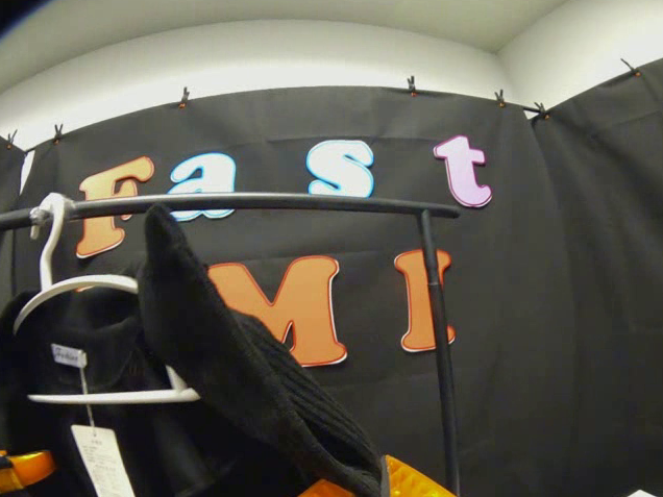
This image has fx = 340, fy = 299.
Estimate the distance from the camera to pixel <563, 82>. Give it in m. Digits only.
1.483
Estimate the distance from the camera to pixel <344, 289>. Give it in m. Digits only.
0.909
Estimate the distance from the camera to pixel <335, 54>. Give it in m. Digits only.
1.522
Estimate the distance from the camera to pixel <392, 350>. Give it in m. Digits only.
0.878
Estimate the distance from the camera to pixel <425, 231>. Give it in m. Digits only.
0.405
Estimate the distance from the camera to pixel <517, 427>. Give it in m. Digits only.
0.836
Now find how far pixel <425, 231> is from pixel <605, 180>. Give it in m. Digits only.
1.082
